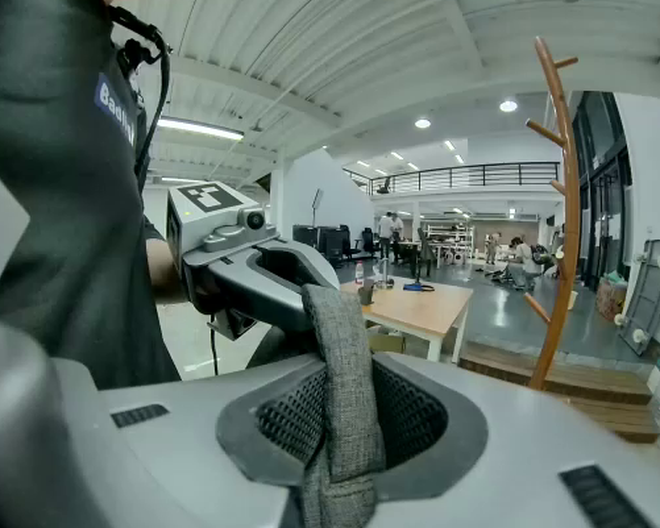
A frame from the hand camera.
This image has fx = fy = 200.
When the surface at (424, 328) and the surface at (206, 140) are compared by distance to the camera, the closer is the surface at (424, 328).
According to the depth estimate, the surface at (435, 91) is 142 cm from the camera.
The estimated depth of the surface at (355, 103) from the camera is 211 cm.
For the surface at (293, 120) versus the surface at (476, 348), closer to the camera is the surface at (476, 348).
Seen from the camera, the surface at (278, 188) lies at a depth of 394 cm.
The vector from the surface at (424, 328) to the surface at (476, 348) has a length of 116 cm.
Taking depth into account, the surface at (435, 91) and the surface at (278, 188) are 326 cm apart.
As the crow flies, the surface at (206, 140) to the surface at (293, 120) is 169 cm.
